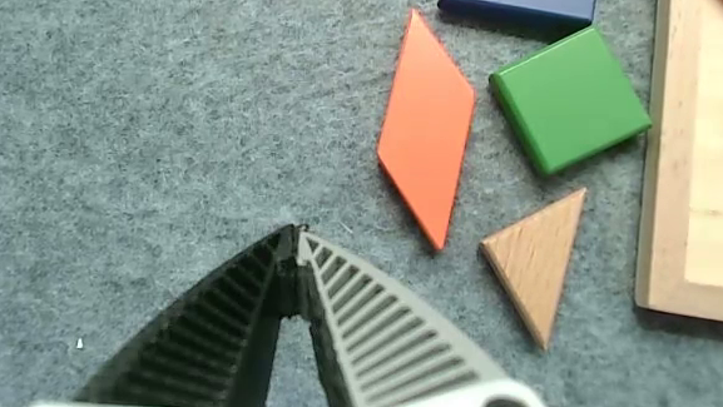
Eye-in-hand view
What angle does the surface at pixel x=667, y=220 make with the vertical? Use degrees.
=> 87
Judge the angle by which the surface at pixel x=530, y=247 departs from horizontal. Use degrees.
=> 1
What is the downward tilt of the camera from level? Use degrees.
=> 85
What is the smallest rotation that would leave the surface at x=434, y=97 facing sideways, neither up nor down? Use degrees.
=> 89
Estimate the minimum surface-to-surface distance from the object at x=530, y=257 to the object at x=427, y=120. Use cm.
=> 1.1
